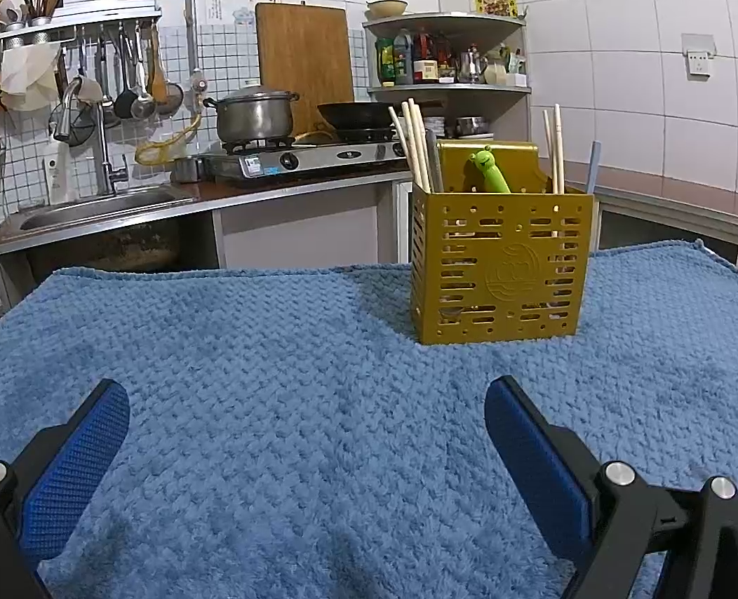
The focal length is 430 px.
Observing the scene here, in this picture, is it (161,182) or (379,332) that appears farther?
(161,182)

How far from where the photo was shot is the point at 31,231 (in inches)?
31.89

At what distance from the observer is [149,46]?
114.7 cm

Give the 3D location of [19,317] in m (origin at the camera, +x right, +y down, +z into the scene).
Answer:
(-0.389, 0.030, 0.372)

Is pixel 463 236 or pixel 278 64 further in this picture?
pixel 278 64

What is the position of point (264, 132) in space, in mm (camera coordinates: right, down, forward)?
(-307, -502, 1204)

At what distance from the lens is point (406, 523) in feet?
0.659

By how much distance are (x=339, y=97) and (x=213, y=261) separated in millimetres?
1042

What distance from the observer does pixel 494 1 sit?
5.462 ft

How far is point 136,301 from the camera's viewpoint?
0.443m

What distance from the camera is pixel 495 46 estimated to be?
1721 mm

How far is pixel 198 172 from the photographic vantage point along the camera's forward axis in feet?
4.402

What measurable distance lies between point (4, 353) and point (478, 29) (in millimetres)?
2047

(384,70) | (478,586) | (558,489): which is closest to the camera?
(558,489)

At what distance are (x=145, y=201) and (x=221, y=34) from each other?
789mm

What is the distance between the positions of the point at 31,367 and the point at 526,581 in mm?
405

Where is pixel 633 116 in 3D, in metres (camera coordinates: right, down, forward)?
(1.091, -0.684, 1.382)

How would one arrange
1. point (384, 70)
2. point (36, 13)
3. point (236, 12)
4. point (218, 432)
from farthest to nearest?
point (384, 70) > point (236, 12) > point (36, 13) > point (218, 432)

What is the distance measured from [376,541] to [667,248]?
0.637 metres

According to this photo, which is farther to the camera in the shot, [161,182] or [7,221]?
[161,182]

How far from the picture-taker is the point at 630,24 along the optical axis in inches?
48.23

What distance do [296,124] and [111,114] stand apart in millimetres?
733

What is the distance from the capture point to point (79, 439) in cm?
7.4
